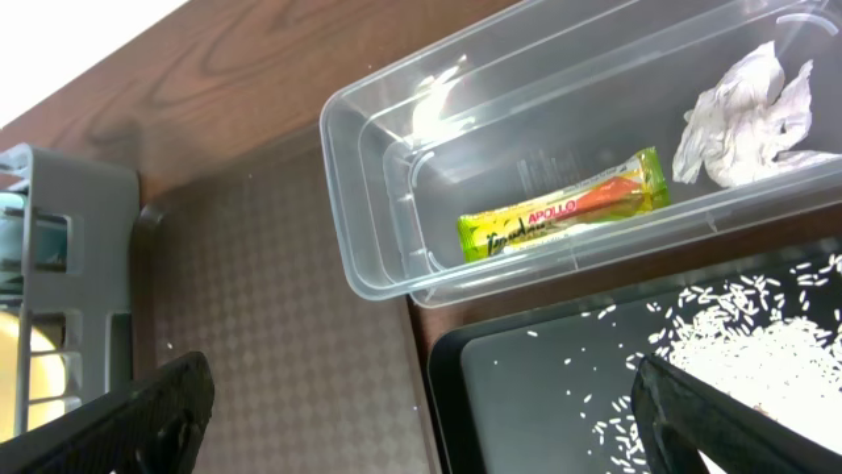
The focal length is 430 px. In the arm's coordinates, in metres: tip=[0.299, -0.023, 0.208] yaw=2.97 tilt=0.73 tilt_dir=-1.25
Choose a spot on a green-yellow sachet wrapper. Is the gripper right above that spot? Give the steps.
Green-yellow sachet wrapper: at (559, 217)
Where the gripper would land: (541, 344)
Gap right in the image ≈ 0.017 m
Gap up in the image ≈ 0.083 m
Image right, in the arm's axes = (cos(yaw), sin(yaw)) = (cos(2.97), sin(2.97)) = (-0.985, 0.171)
Image up, in the arm's axes = (-sin(yaw), cos(yaw)) = (-0.171, -0.985)
Move = gap right × image right + gap up × image up = 0.017 × (-0.985, 0.171) + 0.083 × (-0.171, -0.985) = (-0.031, -0.079) m
Target = tip + move = (0.299, -0.023) + (-0.031, -0.079) = (0.268, -0.102) m
Length of the move = √((-0.031)² + (-0.079)²) = 0.085 m
Lined up (within 0.02 m)? 0.085 ≥ 0.02, so no
